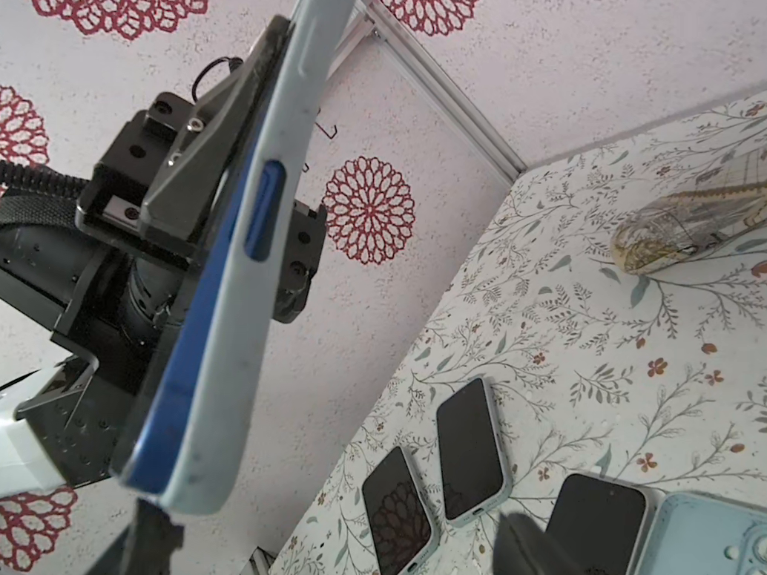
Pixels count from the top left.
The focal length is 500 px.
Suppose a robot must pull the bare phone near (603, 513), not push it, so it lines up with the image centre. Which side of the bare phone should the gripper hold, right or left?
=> left
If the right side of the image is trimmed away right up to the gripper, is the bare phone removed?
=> yes
